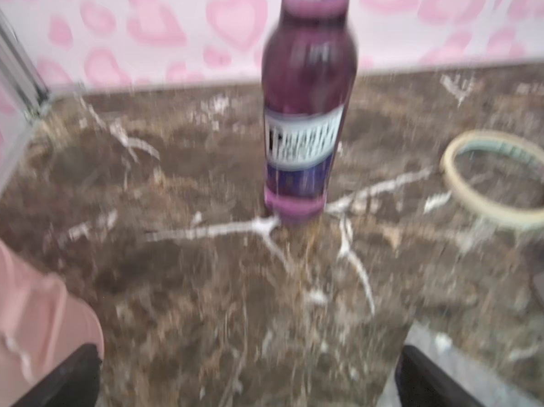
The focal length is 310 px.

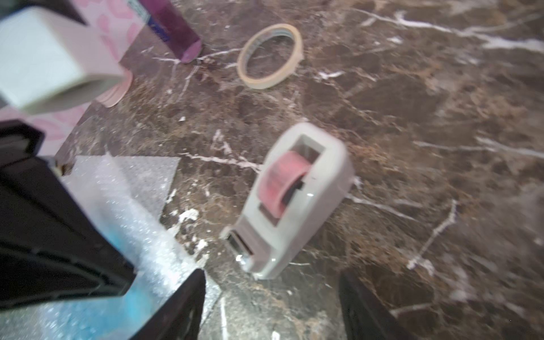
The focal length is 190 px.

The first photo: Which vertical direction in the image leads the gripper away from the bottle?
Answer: down
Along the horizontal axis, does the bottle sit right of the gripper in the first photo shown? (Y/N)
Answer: Y
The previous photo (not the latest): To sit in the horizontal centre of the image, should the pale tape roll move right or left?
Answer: left
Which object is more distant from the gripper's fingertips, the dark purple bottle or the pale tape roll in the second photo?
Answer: the dark purple bottle
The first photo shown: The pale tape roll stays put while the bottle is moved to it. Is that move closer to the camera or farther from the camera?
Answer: farther
